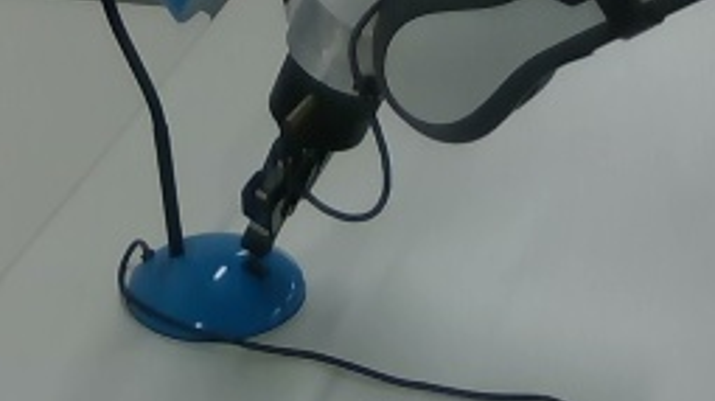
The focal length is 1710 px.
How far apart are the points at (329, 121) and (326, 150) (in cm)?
2.4
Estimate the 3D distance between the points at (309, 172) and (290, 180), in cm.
1.7
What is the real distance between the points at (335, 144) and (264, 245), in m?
0.13
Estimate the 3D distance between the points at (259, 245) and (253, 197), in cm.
8.5
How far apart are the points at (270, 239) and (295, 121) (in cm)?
12.5
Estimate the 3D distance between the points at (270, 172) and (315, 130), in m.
0.05
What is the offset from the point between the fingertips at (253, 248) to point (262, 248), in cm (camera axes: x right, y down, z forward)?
0.6, 0.1, -1.3
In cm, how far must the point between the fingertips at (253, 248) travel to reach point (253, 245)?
1.7
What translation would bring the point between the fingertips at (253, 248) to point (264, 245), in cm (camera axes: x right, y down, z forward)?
0.8, -0.1, -1.5
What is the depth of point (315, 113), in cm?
116.3
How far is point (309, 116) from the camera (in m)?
1.17
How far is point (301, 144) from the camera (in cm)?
118.1
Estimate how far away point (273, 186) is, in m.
1.19
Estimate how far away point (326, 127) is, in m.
1.17
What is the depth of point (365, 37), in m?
1.11
